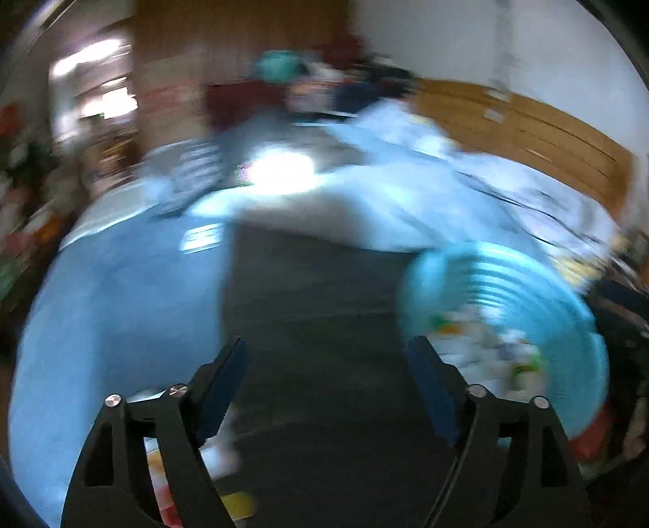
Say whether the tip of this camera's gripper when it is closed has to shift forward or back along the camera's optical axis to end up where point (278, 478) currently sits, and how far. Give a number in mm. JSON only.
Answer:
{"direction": "forward", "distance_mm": 68}

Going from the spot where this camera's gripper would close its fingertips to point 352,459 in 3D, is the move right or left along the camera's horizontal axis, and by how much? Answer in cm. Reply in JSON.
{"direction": "right", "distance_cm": 3.1}

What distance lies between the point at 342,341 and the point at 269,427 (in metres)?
0.167

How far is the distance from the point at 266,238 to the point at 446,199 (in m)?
0.457

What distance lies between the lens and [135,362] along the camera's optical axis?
0.295 meters

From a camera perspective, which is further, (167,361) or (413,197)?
(413,197)

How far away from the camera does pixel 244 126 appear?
830 millimetres

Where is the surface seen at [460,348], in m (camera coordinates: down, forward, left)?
(0.106, 0.313, -0.195)

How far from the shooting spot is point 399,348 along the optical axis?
35.8cm

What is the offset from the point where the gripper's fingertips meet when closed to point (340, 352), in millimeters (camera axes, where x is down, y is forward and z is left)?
(78, 218, -22)

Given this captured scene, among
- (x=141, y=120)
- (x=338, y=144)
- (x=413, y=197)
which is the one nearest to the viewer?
(x=413, y=197)

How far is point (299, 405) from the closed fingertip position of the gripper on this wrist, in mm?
199

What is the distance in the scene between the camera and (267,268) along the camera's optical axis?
1.626 feet

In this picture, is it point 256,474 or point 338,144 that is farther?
point 338,144

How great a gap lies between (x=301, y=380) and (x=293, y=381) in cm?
1.0

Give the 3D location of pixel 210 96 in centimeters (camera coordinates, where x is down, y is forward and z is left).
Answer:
(-114.4, 117.0, 73.3)

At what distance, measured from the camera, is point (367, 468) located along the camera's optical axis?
216 mm

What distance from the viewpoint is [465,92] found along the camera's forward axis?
3.285 ft

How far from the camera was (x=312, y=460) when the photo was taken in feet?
0.728

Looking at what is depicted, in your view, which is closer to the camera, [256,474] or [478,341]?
[256,474]

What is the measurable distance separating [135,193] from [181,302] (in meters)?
0.776

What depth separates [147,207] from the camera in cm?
71.1

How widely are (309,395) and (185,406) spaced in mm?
255

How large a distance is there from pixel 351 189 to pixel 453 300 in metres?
0.405

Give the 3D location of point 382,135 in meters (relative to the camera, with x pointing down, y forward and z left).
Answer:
(-0.719, 1.126, -0.295)

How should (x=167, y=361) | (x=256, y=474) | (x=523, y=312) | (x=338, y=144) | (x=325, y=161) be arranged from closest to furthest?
1. (x=256, y=474)
2. (x=167, y=361)
3. (x=523, y=312)
4. (x=325, y=161)
5. (x=338, y=144)

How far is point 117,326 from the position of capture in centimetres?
34.0
